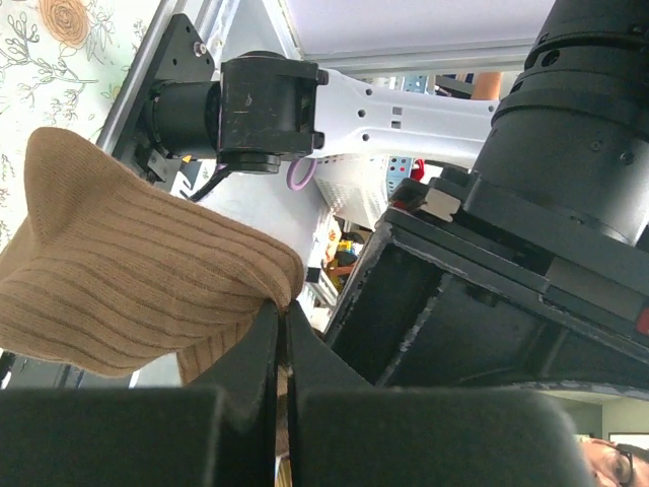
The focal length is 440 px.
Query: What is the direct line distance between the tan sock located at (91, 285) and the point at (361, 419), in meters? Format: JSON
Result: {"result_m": 0.14}
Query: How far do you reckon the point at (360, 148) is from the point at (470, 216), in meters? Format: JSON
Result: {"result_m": 0.23}
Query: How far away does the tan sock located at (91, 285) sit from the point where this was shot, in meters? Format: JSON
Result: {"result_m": 0.14}
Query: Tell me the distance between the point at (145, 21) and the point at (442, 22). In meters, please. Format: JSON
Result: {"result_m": 0.43}
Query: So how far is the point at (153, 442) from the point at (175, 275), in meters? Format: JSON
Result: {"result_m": 0.12}
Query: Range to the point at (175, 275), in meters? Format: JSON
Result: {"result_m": 0.14}
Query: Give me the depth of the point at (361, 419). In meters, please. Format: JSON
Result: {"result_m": 0.03}
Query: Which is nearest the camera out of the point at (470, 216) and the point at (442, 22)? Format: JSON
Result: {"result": "point at (470, 216)"}
